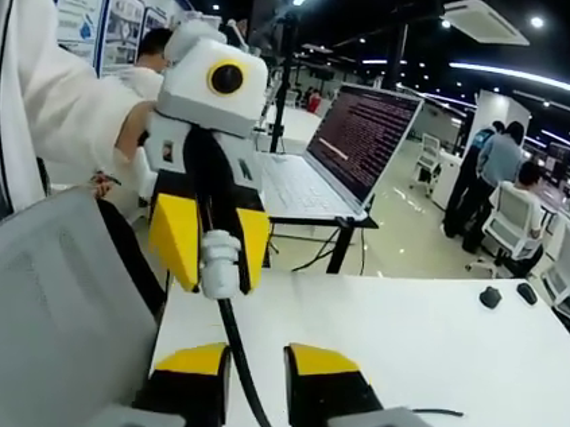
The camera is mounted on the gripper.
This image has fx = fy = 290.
Depth-wise, of the spot at (214, 68) and the spot at (421, 415), the nearer is the spot at (214, 68).
The estimated depth of the spot at (469, 323) from the camera is 20.6 inches.
Comparing how far the spot at (170, 6) and the spot at (216, 282) are from the camera, the farther is the spot at (170, 6).
The distance from the camera to the spot at (421, 214) is 138.7 inches.
Measured point to point, the spot at (421, 415) and the spot at (170, 6) are 170.7 inches apart.
The camera is separated from the spot at (127, 381) by 10.5 inches.
A string stretched from the spot at (421, 214) to the spot at (214, 68) would measure 151.4 inches.
Measured in 3D, the distance from the spot at (127, 381) to the spot at (469, 323) is 26.8 inches.
